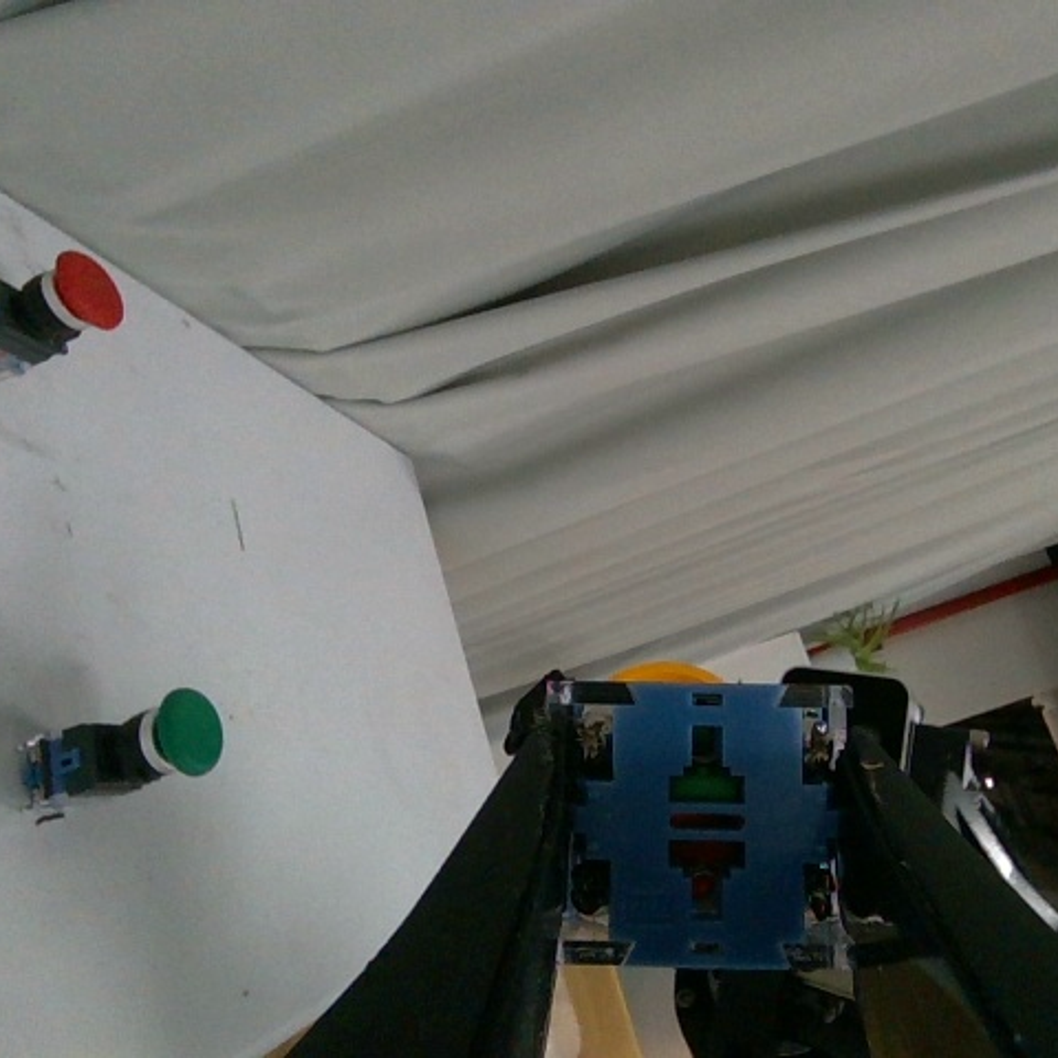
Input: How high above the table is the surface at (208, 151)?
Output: It's 4.7in up.
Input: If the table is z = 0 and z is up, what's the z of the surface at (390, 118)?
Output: It's 8.5in up.
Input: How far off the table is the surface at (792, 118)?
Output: It's 17.5in up.
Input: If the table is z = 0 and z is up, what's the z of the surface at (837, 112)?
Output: It's 18.7in up.
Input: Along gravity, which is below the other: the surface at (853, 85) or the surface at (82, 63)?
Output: The surface at (82, 63) is lower.
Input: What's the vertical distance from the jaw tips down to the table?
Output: The tips are 11.9in up.
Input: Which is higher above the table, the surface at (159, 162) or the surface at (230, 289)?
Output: It's the surface at (159, 162).
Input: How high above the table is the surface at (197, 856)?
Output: Its height is 0.0in.
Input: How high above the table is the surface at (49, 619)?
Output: It's 0.0in up.
